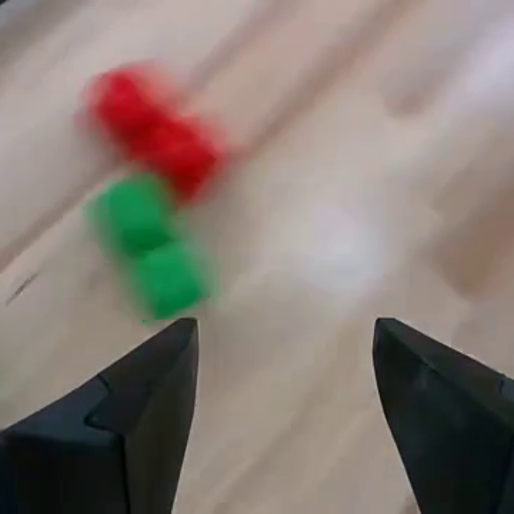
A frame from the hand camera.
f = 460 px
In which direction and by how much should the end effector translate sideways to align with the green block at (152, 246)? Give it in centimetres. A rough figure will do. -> 5 cm left
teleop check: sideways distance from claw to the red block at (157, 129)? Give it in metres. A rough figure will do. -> 0.05 m left
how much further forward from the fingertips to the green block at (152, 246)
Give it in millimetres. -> around 91 mm
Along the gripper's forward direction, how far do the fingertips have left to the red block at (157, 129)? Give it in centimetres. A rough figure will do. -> around 12 cm
